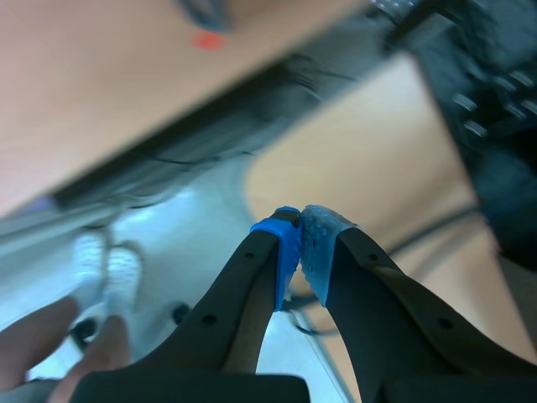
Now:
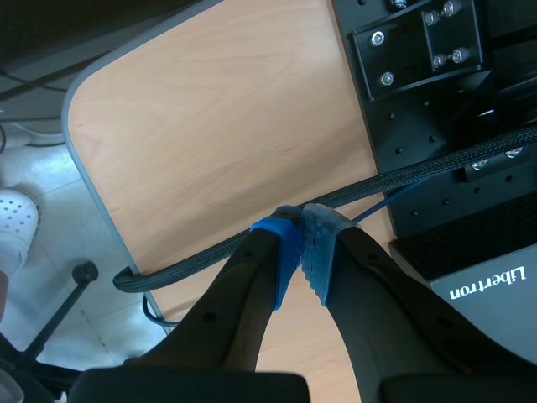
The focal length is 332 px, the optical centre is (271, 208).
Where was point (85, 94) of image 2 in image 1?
[255, 168]
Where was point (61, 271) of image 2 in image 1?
[161, 314]
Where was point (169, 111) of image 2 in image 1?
[314, 172]
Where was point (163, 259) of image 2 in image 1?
hidden
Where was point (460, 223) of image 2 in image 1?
out of view
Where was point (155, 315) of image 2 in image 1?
[308, 329]
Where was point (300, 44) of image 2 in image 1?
[404, 113]
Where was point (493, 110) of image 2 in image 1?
out of view
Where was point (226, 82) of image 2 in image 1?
[352, 147]
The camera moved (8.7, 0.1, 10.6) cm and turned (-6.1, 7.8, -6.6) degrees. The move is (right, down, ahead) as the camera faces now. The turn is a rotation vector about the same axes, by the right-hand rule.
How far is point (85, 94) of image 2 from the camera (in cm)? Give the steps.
Same point in image 1: (255, 168)
Lens distortion: small
Without the rotation = (255, 168) rotated by (6.1, -7.8, 6.6) degrees = (215, 126)
Parallax in x = 215 − 85 = 130 px
Pixels from centre = 215 − 271 = -56 px
Depth = (focal length × move right − pixels from centre × move ahead) ÷ parallax = (332 × 8.7 − (-56) × 10.6) ÷ 130 = (2888.4 − (-593.6)) ÷ 130 = 3482 ÷ 130 = 26.8 cm
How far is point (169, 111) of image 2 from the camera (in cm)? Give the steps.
Same point in image 1: (314, 172)
Lens distortion: small
Without the rotation = (314, 172) rotated by (6.1, -7.8, 6.6) degrees = (275, 139)
Parallax in x = 275 − 169 = 106 px
Pixels from centre = 275 − 271 = 4 px
Depth = (focal length × move right − pixels from centre × move ahead) ÷ parallax = (332 × 8.7 − 4 × 10.6) ÷ 106 = (2888.4 − 42.4) ÷ 106 = 2846 ÷ 106 = 26.8 cm
